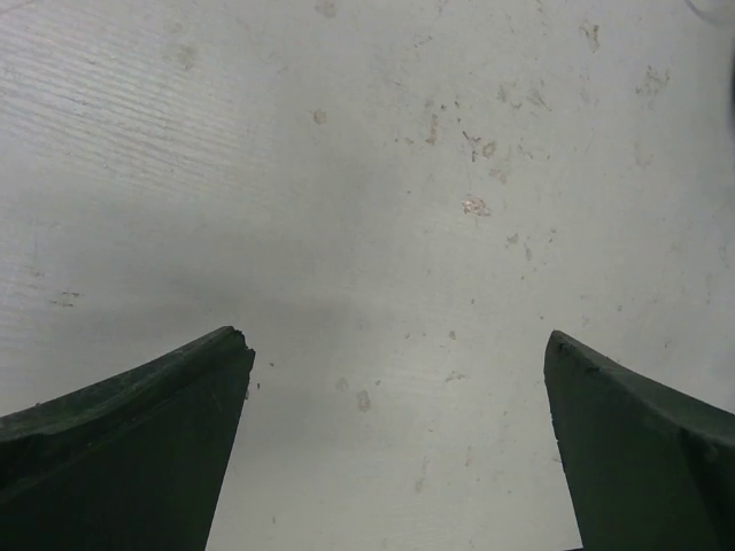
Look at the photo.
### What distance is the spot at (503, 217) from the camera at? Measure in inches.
11 inches.

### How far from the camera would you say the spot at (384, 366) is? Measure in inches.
11 inches.

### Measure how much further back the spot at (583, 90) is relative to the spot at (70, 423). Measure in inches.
9 inches.

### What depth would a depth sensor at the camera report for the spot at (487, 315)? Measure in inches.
12 inches.

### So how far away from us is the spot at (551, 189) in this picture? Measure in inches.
12 inches.

